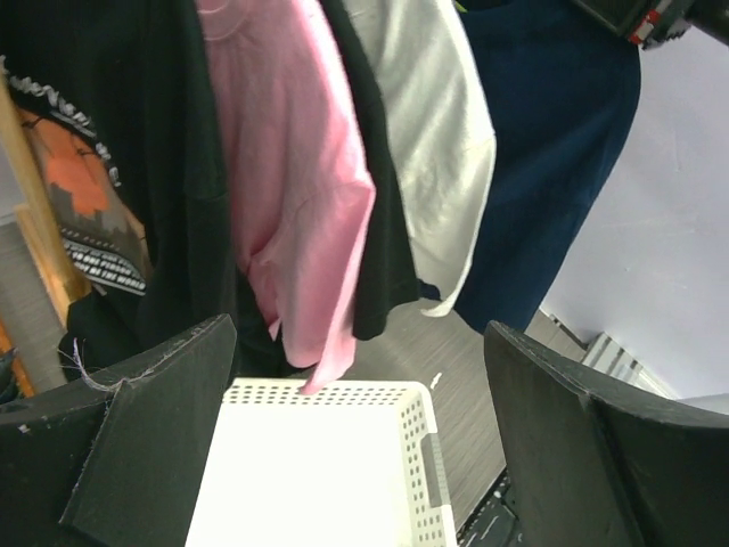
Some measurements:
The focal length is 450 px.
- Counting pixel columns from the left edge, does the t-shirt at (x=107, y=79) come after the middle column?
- no
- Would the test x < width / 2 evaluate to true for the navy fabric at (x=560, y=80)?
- no
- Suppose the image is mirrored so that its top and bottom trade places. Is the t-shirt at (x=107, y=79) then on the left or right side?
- left
